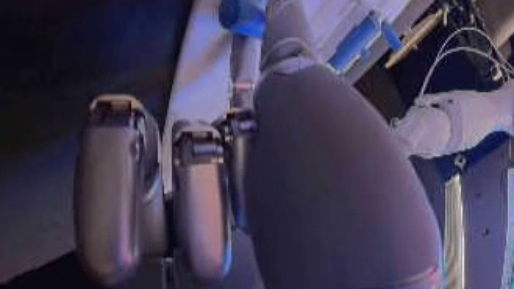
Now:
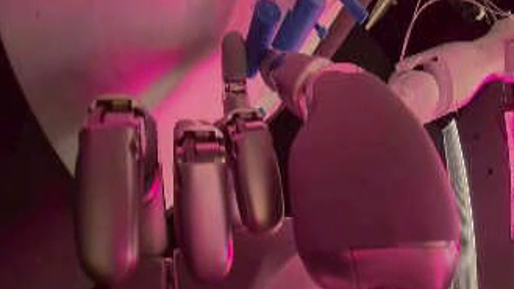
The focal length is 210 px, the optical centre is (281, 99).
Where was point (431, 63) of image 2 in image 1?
[447, 103]
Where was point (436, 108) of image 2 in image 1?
[446, 145]
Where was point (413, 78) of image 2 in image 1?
[428, 114]
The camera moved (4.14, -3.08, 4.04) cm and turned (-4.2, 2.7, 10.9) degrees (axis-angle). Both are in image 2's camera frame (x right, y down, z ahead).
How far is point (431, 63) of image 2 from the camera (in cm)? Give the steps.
In image 1: (447, 103)
Lens distortion: too large to triangulate
Depth ≈ 35.6 cm
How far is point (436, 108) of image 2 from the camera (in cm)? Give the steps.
In image 1: (446, 145)
Lens distortion: too large to triangulate
Depth ≈ 35.4 cm
